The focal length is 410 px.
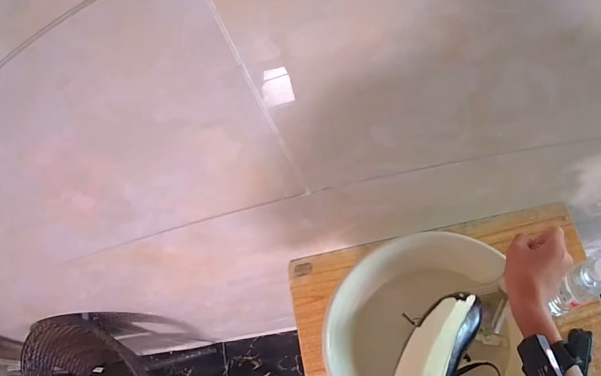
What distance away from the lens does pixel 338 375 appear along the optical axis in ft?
1.966

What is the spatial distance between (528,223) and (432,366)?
0.551 metres

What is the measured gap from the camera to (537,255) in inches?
16.90

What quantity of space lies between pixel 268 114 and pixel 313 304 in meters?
0.462

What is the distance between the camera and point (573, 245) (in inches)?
27.23

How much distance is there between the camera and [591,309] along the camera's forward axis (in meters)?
0.621

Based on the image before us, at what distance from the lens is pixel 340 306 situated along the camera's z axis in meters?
0.644

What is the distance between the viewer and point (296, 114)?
44.3 cm

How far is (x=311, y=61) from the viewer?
37.6 centimetres

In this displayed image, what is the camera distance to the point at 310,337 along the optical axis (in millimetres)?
751

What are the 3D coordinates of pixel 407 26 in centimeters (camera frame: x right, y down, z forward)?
(8.9, -15.0, 34.5)

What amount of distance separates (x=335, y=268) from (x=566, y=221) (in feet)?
1.678

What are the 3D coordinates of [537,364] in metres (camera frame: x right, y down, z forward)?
(0.234, 0.176, 0.331)

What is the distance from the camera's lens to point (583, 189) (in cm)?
69.8

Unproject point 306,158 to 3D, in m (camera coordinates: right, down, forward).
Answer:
(0.007, -0.037, 0.521)
